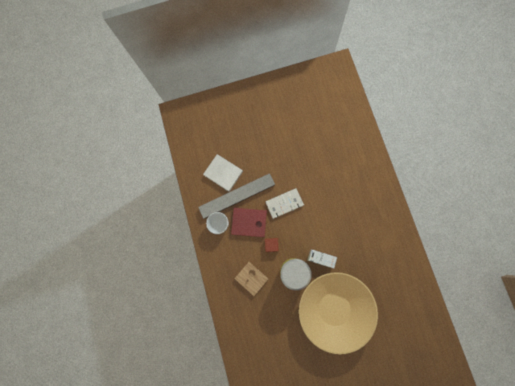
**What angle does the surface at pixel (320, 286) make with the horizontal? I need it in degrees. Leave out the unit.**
43

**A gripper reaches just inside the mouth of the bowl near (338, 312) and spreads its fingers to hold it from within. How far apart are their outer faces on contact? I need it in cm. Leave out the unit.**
18.9

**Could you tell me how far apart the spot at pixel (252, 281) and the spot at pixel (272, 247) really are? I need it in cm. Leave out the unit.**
10.6

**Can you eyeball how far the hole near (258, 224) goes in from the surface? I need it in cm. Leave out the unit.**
1.1

